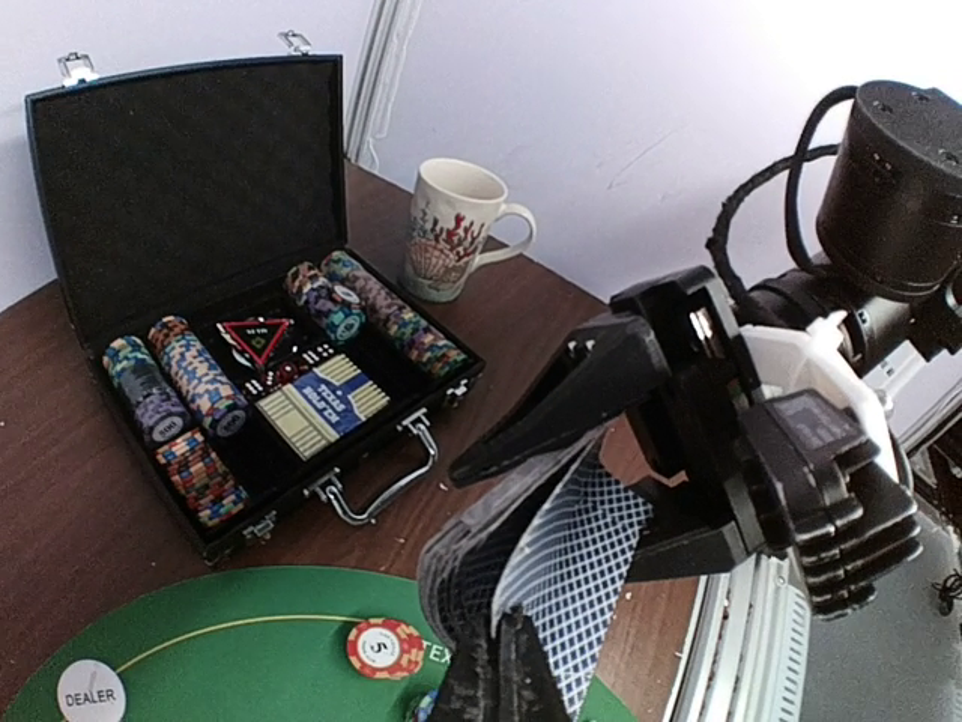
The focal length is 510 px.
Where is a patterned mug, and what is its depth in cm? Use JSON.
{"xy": [459, 226], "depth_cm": 47.8}
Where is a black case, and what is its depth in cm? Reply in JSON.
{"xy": [191, 179], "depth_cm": 35.2}
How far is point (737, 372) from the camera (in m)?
0.144
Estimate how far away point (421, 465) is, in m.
0.407
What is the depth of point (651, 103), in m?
0.560
